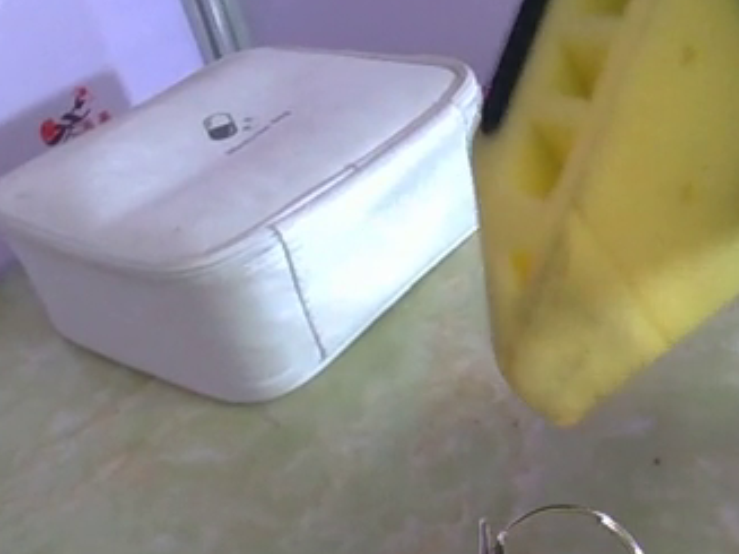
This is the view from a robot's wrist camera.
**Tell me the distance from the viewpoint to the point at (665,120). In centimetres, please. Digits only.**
10.8

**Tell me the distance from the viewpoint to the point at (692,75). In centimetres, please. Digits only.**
10.8

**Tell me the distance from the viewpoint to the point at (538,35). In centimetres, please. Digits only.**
11.8

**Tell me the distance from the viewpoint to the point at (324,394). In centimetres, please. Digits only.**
47.5

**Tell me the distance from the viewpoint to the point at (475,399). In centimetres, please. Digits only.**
44.2

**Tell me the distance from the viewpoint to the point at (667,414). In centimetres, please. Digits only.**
39.9

